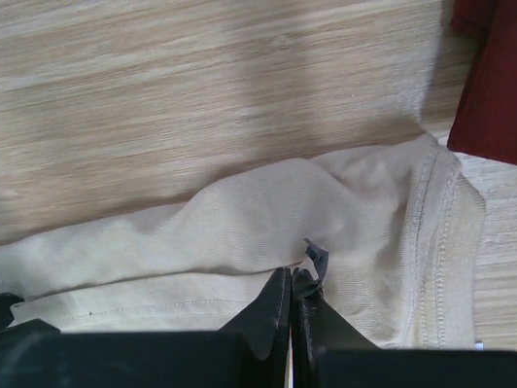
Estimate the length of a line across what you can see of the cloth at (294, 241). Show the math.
Actual size ≈ 21.3 cm
Edge pixels: (19, 241), (477, 241)
Size in the image = 477 - 19 = 458 px
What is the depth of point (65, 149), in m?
0.16
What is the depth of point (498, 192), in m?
0.15
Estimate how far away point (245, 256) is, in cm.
16.6
